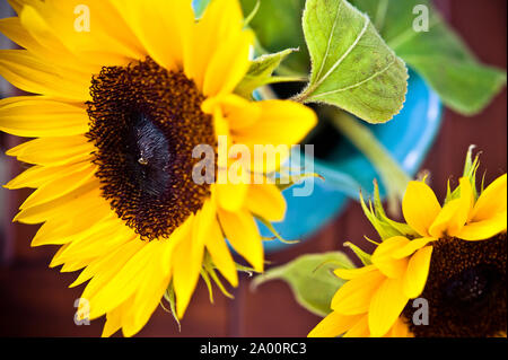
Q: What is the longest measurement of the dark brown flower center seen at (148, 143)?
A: 7.4 cm
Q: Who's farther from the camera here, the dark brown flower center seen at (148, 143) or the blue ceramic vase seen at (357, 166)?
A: the blue ceramic vase
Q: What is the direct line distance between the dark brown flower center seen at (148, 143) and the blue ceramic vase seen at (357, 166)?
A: 17.4 cm
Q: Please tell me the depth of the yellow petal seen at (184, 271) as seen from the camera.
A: 32.8 cm
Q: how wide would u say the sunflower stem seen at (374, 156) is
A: 1.1 cm
